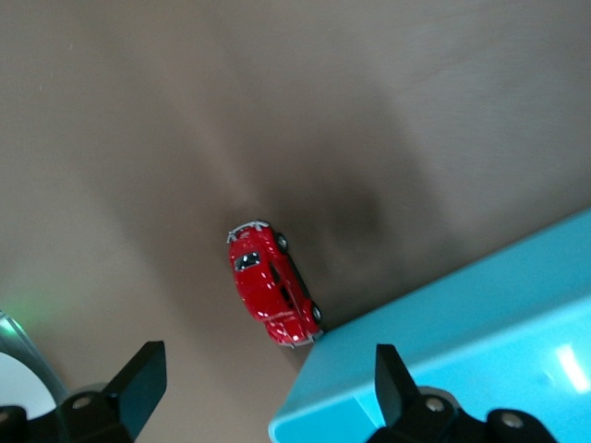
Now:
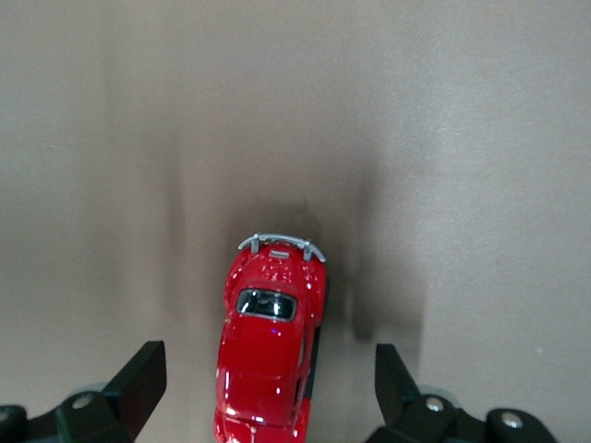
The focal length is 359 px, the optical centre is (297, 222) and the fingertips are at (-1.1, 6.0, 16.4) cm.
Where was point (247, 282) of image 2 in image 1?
[236, 255]
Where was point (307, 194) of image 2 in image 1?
[243, 198]
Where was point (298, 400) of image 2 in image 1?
[290, 297]
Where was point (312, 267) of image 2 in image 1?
[261, 232]
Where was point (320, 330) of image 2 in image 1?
[293, 257]
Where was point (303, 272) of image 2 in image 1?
[257, 237]
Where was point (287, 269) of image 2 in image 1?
[250, 239]
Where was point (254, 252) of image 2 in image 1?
[234, 240]
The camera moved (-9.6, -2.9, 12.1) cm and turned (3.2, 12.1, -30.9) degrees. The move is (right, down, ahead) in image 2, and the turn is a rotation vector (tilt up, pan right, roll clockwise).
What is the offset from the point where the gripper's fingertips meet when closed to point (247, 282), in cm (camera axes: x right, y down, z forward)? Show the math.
In image 1: (236, 255)
Lens distortion: small
Corrected for the turn = (236, 255) rotated by (-3.2, -12.1, 30.9) degrees = (142, 218)
Disparity in x = 142 − 247 = -105 px
Pixels from centre = 142 − 297 = -155 px
Depth = (focal length × move right − pixels from centre × move ahead) / disparity = (359 × (-9.6) − (-155) × 12.1) / (-105) = (-3446.4 − (-1875.5)) / (-105) = -1570.9 / (-105) = 15.0 cm
Right of the camera = (x − centre x) × depth / focal length = (247 − 297) × 15.0 / 359 = -2.1 cm
Down from the camera = (y − centre y) × depth / focal length = (282 − 222) × 15.0 / 359 = 2.5 cm
From the fingertips = (right, down, depth) − fingertips = (-2.1, 2.5, 15.0) − (-1.1, 6.0, 16.4) = (-1.0, -3.5, -1.4) cm
Between the fingers? no
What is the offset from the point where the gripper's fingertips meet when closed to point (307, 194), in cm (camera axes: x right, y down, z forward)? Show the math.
In image 1: (243, 198)
Lens distortion: small
Corrected for the turn = (243, 198) rotated by (-3.2, -12.1, 30.9) degrees = (182, 170)
Disparity in x = 182 − 307 = -125 px
Pixels from centre = 182 − 297 = -115 px
Depth = (focal length × move right − pixels from centre × move ahead) / disparity = (359 × (-9.6) − (-115) × 12.1) / (-125) = (-3446.4 − (-1391.5)) / (-125) = -2054.9 / (-125) = 16.4 cm
Right of the camera = (x − centre x) × depth / focal length = (307 − 297) × 16.4 / 359 = 0.5 cm
Down from the camera = (y − centre y) × depth / focal length = (194 − 222) × 16.4 / 359 = -1.3 cm
From the fingertips = (right, down, depth) − fingertips = (0.5, -1.3, 16.4) − (-1.1, 6.0, 16.4) = (1.6, -7.3, 0.0) cm
Between the fingers? no
